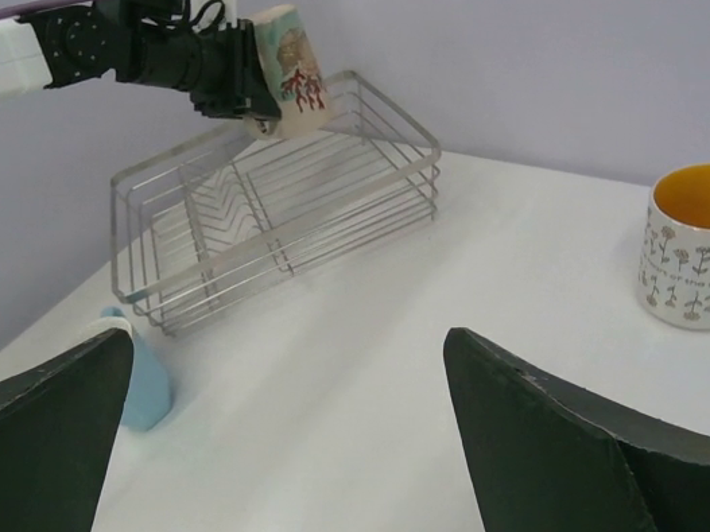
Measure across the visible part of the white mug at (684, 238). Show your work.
Actual size ≈ 13.6 cm
Endpoints: (684, 169), (684, 327)
Size in pixels = 327 - 169 = 158 px
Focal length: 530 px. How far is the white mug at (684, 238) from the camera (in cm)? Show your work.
Depth = focal length × actual size / size in pixels = 530 × 13.6 / 158 = 45.6 cm
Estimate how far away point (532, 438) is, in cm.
9.6
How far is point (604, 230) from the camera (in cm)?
56.9
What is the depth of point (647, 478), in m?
0.065
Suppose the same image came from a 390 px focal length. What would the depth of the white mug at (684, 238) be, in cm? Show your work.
Depth = focal length × actual size / size in pixels = 390 × 13.6 / 158 = 33.6 cm
